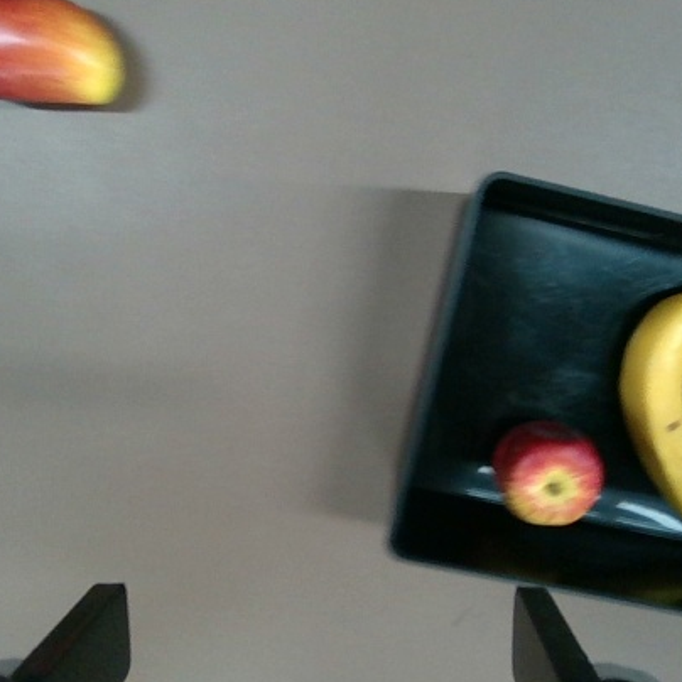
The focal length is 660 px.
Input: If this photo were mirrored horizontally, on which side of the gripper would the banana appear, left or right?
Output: left
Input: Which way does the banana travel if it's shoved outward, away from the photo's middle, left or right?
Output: right
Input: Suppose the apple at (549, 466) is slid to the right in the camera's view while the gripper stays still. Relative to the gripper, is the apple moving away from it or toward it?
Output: away from it
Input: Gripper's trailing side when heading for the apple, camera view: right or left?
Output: left
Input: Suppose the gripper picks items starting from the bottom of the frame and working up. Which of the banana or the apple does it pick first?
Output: the apple
